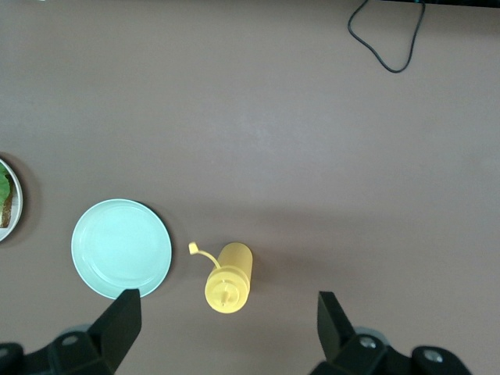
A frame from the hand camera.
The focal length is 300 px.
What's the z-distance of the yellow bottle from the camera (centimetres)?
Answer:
41.6cm
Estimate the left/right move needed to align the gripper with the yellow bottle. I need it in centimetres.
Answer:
Left 1.9cm
